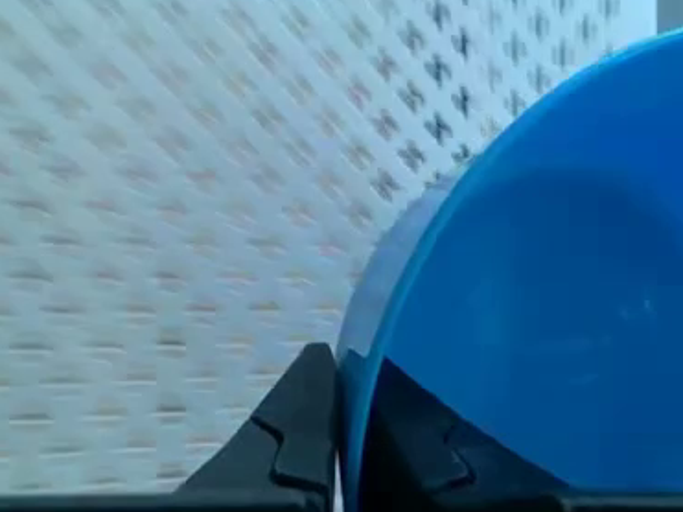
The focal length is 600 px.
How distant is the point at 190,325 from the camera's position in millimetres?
137

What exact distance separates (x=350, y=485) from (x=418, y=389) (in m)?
0.017

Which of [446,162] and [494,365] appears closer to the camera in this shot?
[494,365]

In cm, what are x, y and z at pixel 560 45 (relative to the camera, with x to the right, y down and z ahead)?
(6.0, -5.8, 17.3)

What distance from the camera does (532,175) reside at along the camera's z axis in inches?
4.89

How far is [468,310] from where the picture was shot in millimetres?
128

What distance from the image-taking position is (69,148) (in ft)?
0.422

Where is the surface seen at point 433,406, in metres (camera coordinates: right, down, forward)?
(0.012, 0.020, 0.080)

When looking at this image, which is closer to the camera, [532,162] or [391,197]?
[532,162]

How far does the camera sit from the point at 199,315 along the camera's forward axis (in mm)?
138

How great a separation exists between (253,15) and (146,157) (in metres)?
0.043

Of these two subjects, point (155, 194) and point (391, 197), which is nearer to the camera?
point (155, 194)

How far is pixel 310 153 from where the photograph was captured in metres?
0.148

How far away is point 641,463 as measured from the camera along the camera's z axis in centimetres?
14.2

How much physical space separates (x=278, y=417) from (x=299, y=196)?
8.0 centimetres

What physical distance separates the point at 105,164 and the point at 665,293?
0.424 ft

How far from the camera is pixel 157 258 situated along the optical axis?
135 millimetres

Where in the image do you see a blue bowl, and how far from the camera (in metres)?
(569,282), 0.135 metres
